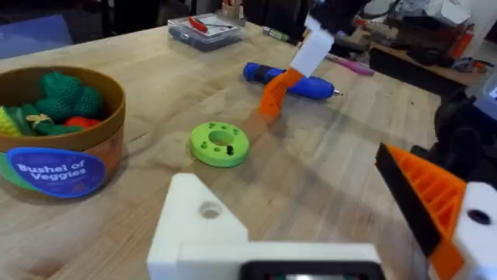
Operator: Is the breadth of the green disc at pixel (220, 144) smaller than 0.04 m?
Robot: no
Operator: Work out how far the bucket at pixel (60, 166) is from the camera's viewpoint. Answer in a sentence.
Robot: It's 0.265 m away.
